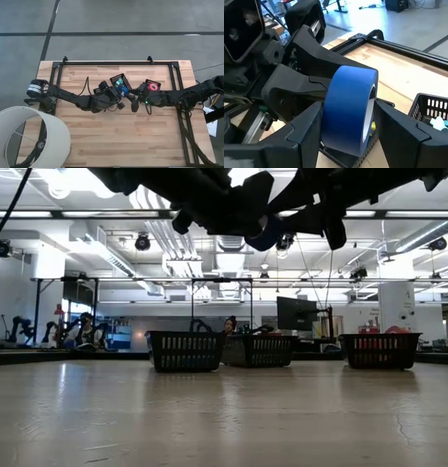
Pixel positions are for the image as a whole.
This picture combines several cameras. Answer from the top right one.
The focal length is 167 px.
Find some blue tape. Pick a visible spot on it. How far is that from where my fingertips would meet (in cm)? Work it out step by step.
Where the fingertips would meet: pixel (352, 110), depth ≈ 10.9 cm
Blue tape: pixel (349, 110), depth ≈ 9.4 cm
Ahead = object depth - fingertip depth = 9.4 - 10.9 = -1.5 cm
Right of the fingertips ≈ -0.3 cm
Down from the fingertips ≈ -0.2 cm
Total distance = sqrt(ahead^2 + right^2 + down^2) = sqrt((-1.5)^2 + (-0.3)^2 + (-0.2)^2) = 1.5 cm
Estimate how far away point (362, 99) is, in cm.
9.3
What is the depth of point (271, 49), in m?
0.14
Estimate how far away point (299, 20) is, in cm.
16.9
